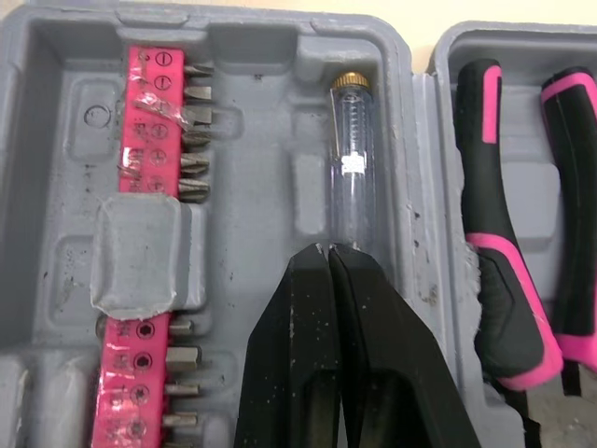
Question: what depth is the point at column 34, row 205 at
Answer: It's about 105 mm away.

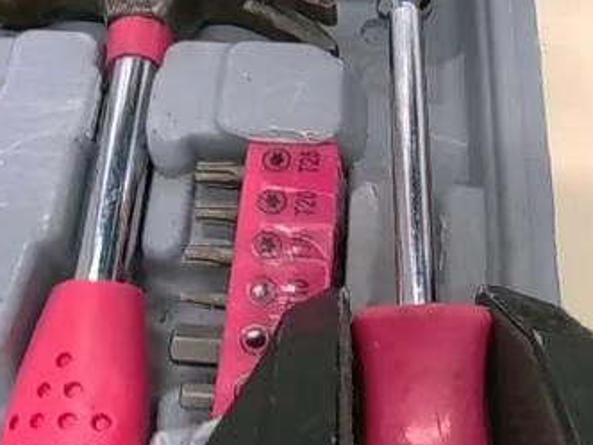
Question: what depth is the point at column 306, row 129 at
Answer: It's about 122 mm away.

